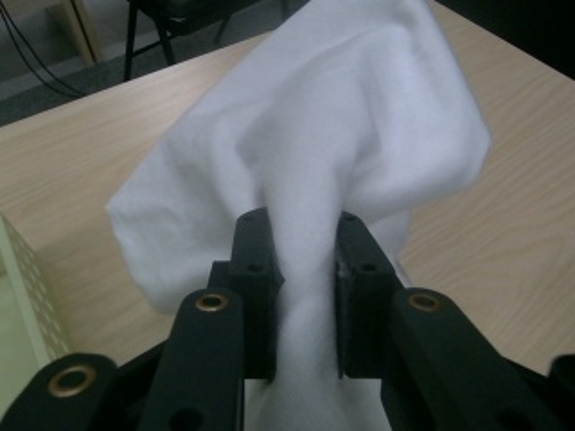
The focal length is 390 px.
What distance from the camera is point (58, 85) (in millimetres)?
1328

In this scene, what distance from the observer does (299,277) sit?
8.7 centimetres

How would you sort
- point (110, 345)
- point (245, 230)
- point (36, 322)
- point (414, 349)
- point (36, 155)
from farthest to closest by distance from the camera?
point (36, 155), point (110, 345), point (36, 322), point (245, 230), point (414, 349)

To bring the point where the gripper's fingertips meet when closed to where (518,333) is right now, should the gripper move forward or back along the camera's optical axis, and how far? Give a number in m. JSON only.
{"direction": "forward", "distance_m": 0.158}

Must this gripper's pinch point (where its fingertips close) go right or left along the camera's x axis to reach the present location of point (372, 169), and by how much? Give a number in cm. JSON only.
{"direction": "right", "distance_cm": 2.5}

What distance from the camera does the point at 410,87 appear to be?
0.436 ft

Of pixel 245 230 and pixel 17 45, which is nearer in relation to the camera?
pixel 245 230

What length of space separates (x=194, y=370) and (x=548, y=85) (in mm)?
501

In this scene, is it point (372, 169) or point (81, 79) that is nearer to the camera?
point (372, 169)

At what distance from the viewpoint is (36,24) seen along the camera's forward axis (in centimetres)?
153.0

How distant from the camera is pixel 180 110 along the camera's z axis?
14.63 inches

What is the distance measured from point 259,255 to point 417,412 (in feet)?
0.131

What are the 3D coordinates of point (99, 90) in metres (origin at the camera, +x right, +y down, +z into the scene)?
(-0.664, -0.442, 1.328)

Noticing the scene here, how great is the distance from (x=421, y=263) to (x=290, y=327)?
0.236 metres

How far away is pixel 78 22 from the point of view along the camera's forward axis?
51.35 inches

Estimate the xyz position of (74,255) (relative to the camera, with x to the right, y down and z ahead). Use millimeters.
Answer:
(-158, 30, 277)

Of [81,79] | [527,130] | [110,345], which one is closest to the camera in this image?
[110,345]

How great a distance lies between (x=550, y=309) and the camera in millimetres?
284

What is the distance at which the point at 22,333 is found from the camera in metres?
0.241

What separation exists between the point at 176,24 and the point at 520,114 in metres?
0.858

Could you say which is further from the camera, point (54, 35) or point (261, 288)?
point (54, 35)

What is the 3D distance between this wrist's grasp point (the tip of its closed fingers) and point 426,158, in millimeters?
48

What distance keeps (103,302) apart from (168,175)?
156 mm

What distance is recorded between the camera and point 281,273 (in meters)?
0.088

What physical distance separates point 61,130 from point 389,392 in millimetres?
374

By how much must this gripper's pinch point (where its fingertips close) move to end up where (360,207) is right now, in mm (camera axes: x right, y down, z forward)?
(21, -10, 8)

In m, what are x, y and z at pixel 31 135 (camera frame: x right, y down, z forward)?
(-0.236, -0.074, 0.341)
